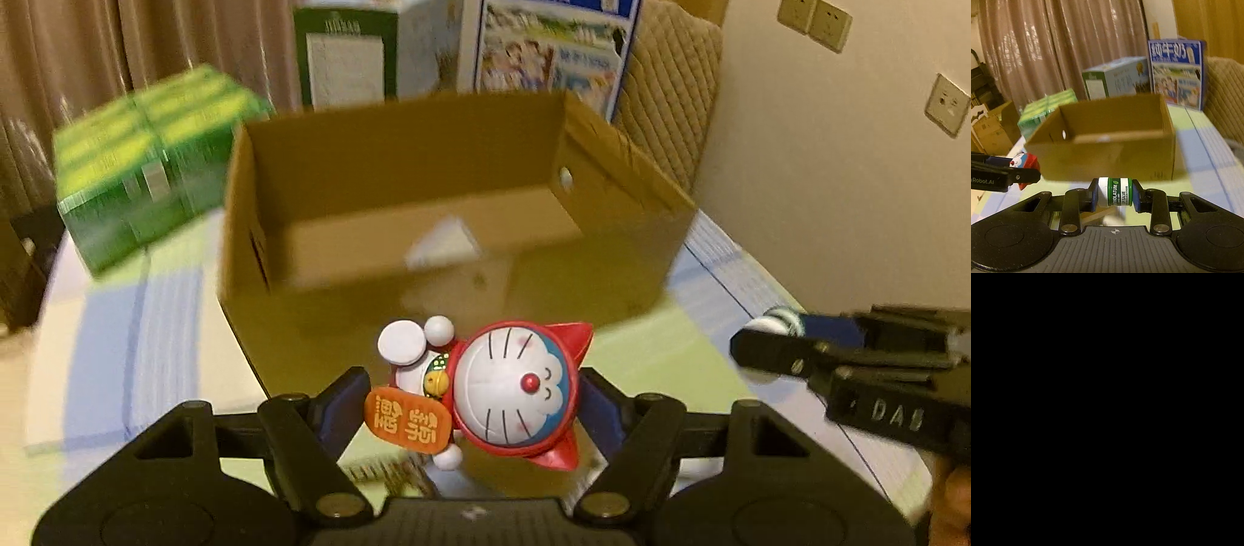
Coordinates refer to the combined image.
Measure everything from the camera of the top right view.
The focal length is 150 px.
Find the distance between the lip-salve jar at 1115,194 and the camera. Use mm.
119

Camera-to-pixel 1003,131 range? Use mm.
1052

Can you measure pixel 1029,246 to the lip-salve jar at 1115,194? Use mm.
86

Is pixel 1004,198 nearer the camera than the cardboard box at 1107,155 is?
nope

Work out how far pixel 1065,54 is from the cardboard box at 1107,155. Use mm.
1357

